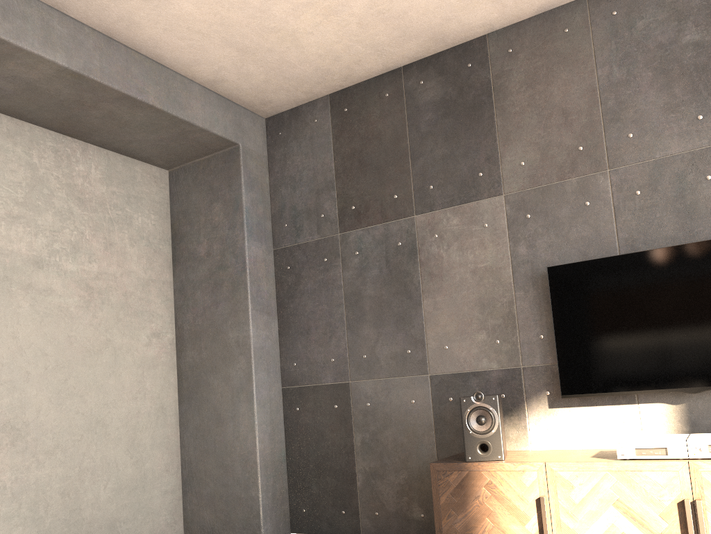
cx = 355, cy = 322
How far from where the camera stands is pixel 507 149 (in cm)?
364

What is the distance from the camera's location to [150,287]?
4457 millimetres

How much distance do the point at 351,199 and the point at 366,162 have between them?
0.86ft

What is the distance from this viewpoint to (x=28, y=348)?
3.63 m

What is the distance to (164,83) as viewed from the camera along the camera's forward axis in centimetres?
381

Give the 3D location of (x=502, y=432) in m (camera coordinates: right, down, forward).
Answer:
(0.75, 0.56, 3.12)

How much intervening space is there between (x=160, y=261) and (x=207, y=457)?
1484mm

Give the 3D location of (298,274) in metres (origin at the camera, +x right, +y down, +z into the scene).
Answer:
(-0.41, -0.35, 4.40)

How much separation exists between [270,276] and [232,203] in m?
0.58

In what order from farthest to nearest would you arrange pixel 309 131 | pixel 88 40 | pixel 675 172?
1. pixel 309 131
2. pixel 88 40
3. pixel 675 172

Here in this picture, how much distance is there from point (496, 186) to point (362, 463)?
1944 millimetres

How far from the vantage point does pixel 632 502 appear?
2701 millimetres

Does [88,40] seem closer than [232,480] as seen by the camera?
Yes

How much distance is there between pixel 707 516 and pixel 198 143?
372cm

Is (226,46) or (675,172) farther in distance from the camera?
(226,46)

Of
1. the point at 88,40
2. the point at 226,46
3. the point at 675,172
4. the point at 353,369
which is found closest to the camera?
the point at 675,172

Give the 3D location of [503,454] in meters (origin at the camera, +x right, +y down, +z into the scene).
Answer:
(0.74, 0.66, 3.08)

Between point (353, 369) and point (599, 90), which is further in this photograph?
point (353, 369)

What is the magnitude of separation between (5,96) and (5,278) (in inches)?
40.4

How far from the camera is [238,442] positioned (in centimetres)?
422

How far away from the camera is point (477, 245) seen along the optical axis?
370 centimetres

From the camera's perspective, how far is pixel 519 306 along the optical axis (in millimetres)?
3542

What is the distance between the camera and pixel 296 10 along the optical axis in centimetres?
338
